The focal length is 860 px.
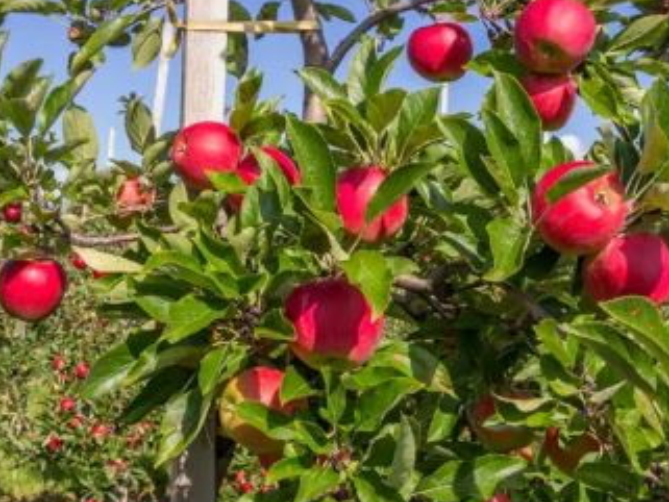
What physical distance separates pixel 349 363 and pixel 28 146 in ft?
1.84

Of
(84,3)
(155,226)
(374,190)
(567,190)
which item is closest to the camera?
(567,190)

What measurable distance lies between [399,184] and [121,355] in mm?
451

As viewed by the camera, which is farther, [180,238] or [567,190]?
[180,238]

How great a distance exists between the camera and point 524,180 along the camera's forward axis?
1.06 m

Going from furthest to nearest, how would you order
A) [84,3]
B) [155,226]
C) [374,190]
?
[84,3] → [155,226] → [374,190]

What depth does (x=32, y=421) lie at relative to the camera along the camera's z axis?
655 centimetres

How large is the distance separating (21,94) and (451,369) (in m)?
0.74

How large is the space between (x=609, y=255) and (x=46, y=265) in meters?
0.91

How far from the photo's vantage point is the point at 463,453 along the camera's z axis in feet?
3.89

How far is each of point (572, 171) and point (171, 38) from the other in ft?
2.99

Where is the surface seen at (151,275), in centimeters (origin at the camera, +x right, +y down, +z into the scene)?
(-24, 3, 113)

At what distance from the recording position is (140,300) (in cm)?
105

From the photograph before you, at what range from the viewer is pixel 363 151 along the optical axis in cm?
123

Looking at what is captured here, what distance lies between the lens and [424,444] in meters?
1.22

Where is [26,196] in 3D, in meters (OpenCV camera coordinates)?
(-0.44, -0.08, 1.24)

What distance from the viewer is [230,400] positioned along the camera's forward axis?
122cm

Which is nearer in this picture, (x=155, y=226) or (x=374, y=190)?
(x=374, y=190)

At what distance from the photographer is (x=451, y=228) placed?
1.24 meters

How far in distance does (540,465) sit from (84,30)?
3.86 ft

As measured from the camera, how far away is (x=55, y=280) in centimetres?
145

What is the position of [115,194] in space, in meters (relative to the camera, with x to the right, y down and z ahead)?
(-0.37, -0.09, 1.47)
